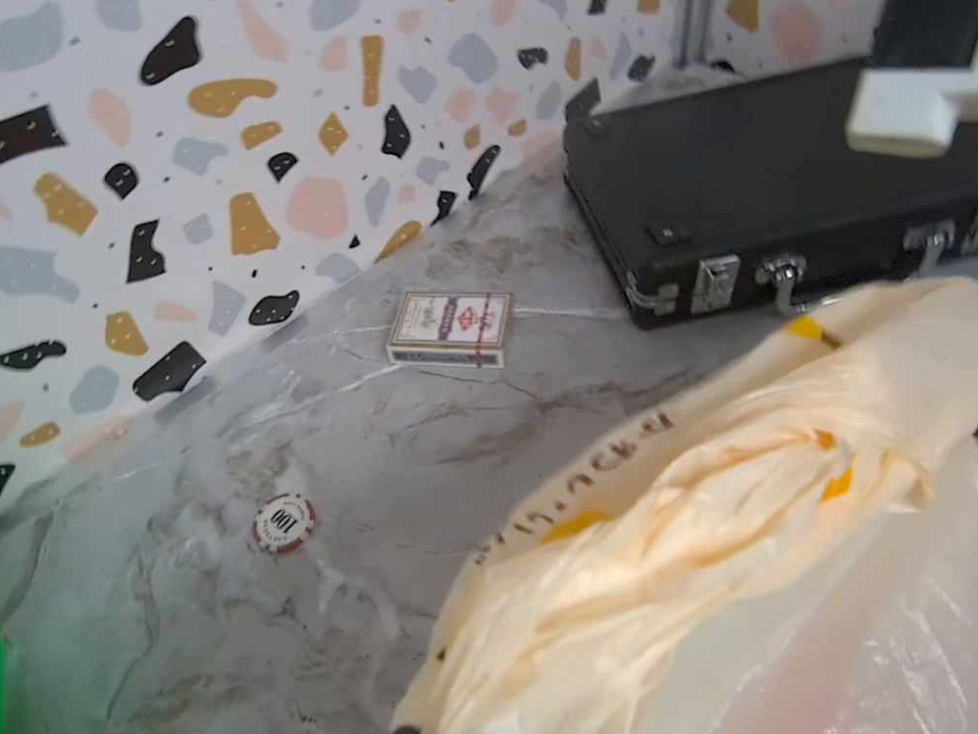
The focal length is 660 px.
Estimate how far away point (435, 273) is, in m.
0.56
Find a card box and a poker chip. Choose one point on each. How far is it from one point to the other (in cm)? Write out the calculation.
Card box: pixel (448, 329), depth ≈ 49.0 cm
Poker chip: pixel (285, 524), depth ≈ 42.2 cm
Gap in the image plane ≈ 16.1 cm
Depth gap = 49.0 - 42.2 = 6.8 cm
Total distance = sqrt(gap in the image plane^2 + depth gap^2) = sqrt(16.1^2 + 6.8^2) = 17.5 cm
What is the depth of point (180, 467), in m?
0.47
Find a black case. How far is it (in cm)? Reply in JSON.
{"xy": [761, 202], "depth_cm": 45.8}
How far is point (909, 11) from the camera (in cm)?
21.4
